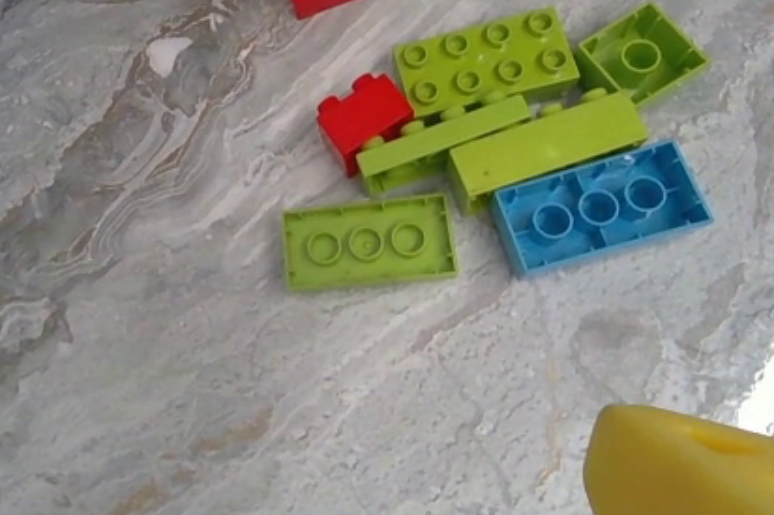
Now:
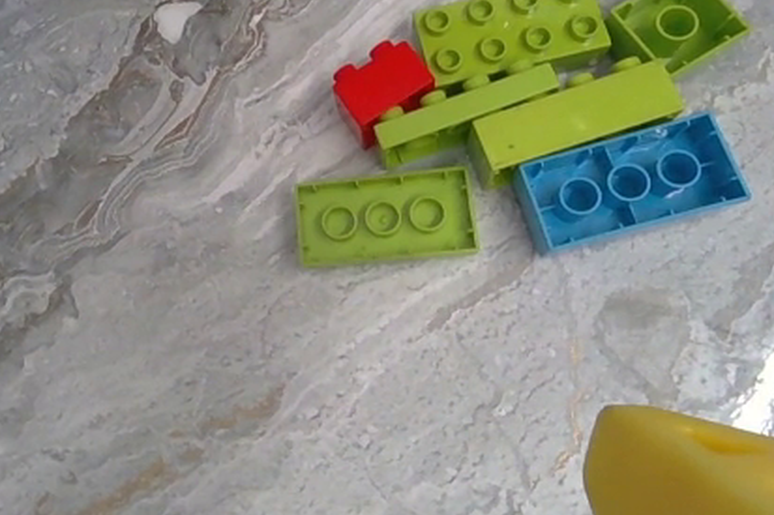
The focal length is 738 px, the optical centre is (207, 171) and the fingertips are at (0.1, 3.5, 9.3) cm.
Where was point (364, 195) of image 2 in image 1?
[348, 221]
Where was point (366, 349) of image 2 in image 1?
[352, 371]
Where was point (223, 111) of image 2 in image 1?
[213, 141]
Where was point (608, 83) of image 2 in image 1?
[577, 113]
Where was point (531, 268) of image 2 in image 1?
[509, 291]
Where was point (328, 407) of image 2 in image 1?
[315, 428]
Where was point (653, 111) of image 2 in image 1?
[620, 139]
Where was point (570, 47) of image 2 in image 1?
[541, 79]
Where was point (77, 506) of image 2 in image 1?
out of view
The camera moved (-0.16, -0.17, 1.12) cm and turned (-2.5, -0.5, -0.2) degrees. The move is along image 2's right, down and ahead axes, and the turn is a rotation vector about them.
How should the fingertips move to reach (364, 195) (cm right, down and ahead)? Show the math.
Match in image 1: (348, 221)
Lens distortion: small
With the camera's turn undone = (348, 221) rotated by (2.5, 0.5, 0.2) degrees = (354, 189)
Disparity in x = 354 - 364 = -10 px
Pixels from centre = 354 - 207 = 147 px
Depth = (focal length * move right - pixels from centre * move ahead) / disparity = (738 * (-0.16) - 147 * 1.12) / (-10) = (-118.08 - 164.64) / (-10) = -282.72 / (-10) = 28.3 cm
Right of the camera = (x - centre x) * depth / focal length = (364 - 207) * 28.3 / 738 = 6.0 cm
Down from the camera = (y - centre y) * depth / focal length = (195 - 171) * 28.3 / 738 = 0.9 cm
Offset = (right, down, depth) - fingertips = (6.0, 0.9, 28.3) - (0.1, 3.5, 9.3) = (5.9, -2.6, 19.0) cm
Would the fingertips close on that exact spot? no
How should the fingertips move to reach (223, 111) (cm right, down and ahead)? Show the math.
Match in image 1: (213, 141)
Lens distortion: small
With the camera's turn undone = (213, 141) rotated by (2.5, 0.5, 0.2) degrees = (220, 109)
Disparity in x = 220 - 223 = -3 px, too small to triangulate
Estimated depth: about 31.0 cm
Right of the camera = (x - centre x) * depth / focal length = (223 - 207) * 31.0 / 738 = 0.7 cm
Down from the camera = (y - centre y) * depth / focal length = (111 - 171) * 31.0 / 738 = -2.5 cm
Offset = (right, down, depth) - fingertips = (0.7, -2.5, 31.0) - (0.1, 3.5, 9.3) = (0.6, -6.0, 21.7) cm
Would the fingertips close on that exact spot? no
